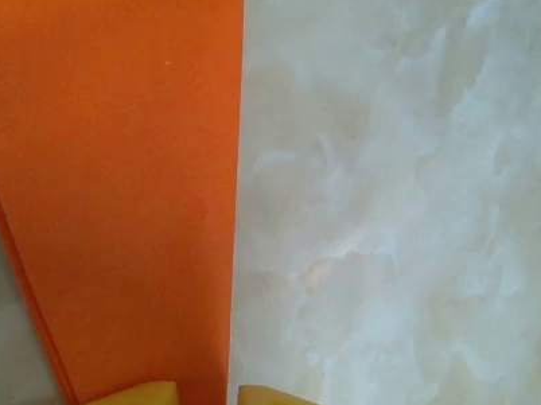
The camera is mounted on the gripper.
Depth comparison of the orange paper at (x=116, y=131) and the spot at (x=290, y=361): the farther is the spot at (x=290, y=361).
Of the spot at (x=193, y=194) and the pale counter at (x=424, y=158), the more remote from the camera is the pale counter at (x=424, y=158).
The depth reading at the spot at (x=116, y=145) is 0.083 m.
